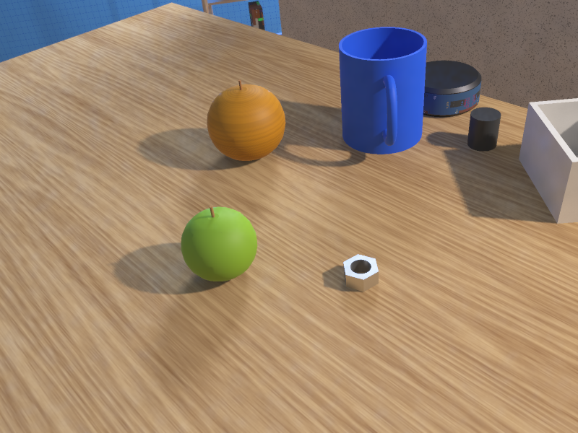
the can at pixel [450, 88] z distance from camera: 63.2 cm
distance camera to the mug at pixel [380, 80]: 55.3 cm
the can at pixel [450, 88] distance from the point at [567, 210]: 20.9 cm
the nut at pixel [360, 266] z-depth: 46.4 cm
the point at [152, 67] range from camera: 85.0 cm
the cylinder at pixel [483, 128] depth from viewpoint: 57.5 cm
